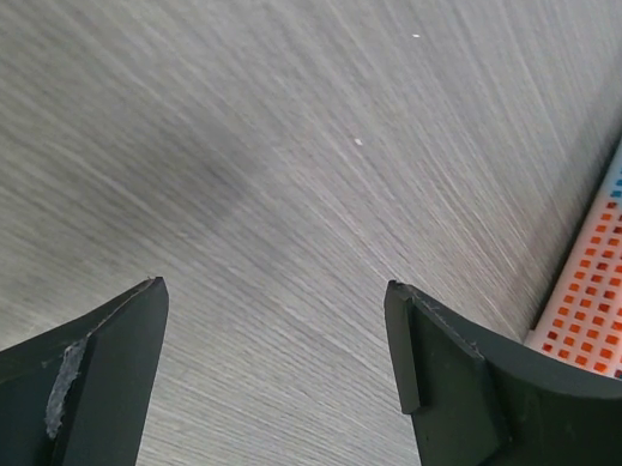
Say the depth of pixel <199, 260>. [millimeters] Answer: About 195 mm.
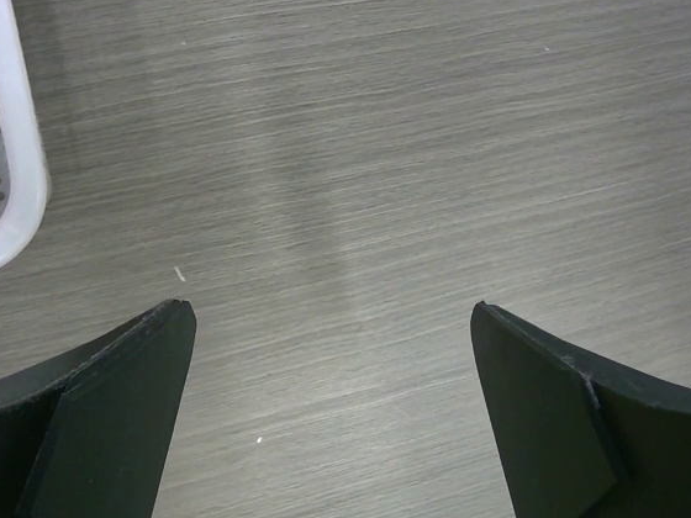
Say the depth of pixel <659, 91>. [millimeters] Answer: About 351 mm.
